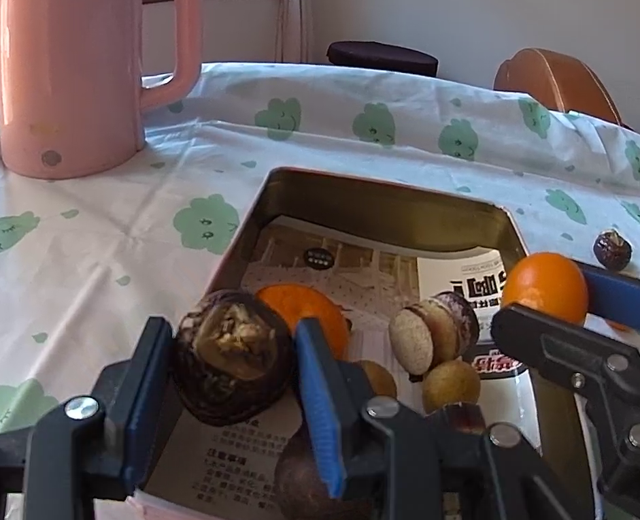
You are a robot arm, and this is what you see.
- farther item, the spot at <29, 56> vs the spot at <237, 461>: spot at <29, 56>
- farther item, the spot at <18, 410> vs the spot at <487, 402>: spot at <487, 402>
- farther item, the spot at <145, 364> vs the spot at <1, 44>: spot at <1, 44>
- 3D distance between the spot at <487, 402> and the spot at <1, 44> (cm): 40.1
